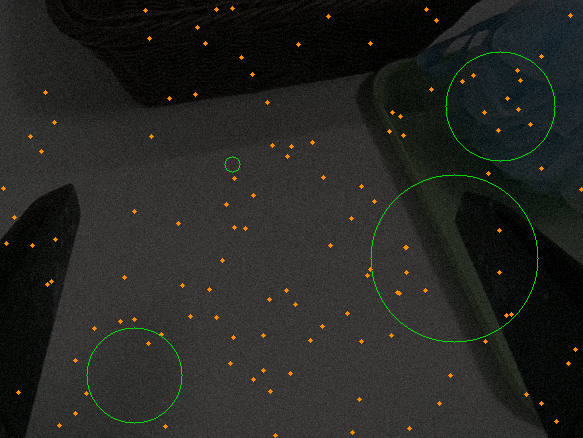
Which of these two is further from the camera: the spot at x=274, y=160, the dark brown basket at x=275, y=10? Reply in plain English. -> Looks like the spot at x=274, y=160.
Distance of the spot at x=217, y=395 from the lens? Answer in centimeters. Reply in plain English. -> I'd estimate 26.9 centimeters.
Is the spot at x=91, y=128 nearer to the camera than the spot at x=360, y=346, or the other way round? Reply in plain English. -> It's the spot at x=360, y=346.
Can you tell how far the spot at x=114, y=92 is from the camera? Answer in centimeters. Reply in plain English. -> 37.5 centimeters.
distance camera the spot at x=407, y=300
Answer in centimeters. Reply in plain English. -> Looks like 30.9 centimeters.
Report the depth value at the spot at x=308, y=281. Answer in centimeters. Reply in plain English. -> The depth is 30.9 centimeters.
